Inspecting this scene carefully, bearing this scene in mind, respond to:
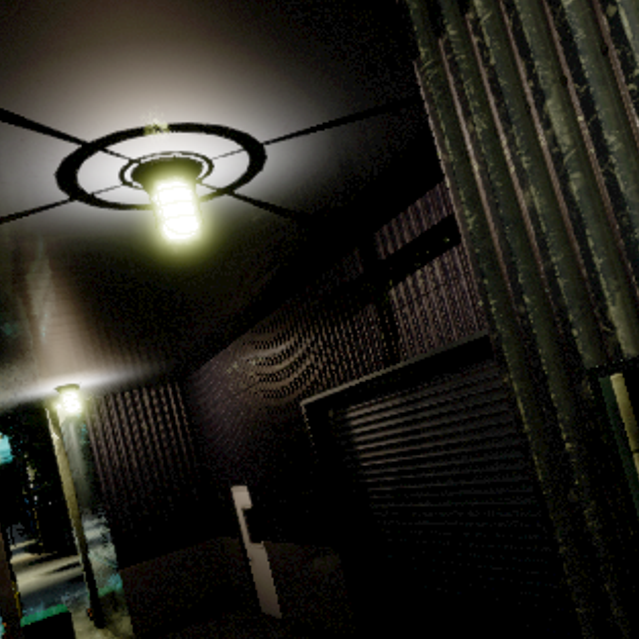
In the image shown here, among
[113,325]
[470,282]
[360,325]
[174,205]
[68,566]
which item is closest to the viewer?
[174,205]

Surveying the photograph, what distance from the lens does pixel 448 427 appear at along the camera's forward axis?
6572 mm

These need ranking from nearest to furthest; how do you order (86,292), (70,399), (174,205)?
(174,205) → (86,292) → (70,399)

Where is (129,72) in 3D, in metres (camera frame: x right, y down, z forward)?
(-0.84, -1.12, 3.25)

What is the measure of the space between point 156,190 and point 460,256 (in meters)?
2.58

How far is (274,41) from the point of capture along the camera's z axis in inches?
127

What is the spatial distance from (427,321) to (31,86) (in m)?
3.86

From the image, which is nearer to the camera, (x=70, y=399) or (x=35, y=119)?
(x=35, y=119)

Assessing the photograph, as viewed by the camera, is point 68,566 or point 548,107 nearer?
point 548,107

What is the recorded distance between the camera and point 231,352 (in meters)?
11.4

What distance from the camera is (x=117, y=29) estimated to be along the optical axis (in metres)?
2.94

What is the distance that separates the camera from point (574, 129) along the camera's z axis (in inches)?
74.1

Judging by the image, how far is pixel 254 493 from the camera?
11.6 meters

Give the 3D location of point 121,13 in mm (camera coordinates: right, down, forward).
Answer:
(-761, -1214, 2849)

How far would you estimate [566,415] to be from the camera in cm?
206

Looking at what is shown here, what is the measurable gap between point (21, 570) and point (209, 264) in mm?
43192

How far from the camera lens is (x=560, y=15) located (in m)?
1.88

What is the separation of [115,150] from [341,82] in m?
1.33

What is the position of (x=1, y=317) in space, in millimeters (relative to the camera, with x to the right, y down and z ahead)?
(-2926, 8, 6721)

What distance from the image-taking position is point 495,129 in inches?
86.1

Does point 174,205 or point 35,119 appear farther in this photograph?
point 174,205

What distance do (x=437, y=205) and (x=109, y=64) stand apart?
10.7 feet

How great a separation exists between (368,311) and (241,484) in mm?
6036
